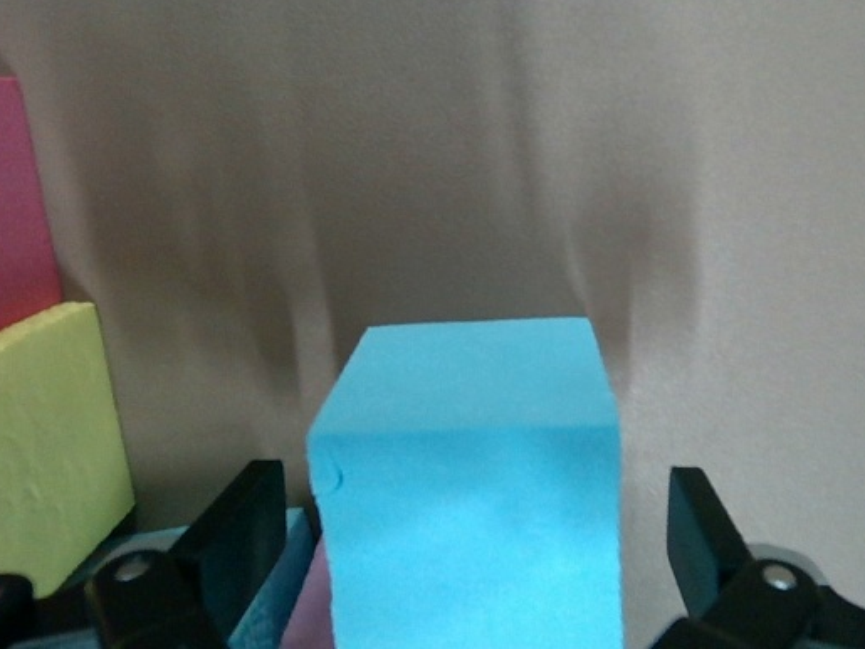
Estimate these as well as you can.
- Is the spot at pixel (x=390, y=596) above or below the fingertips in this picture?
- Below.
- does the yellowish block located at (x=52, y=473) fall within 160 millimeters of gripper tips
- Yep.
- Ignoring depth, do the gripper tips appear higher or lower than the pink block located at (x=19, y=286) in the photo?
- Lower.
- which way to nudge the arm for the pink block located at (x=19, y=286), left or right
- Left.
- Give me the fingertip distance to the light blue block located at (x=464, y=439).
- 0.058 meters.
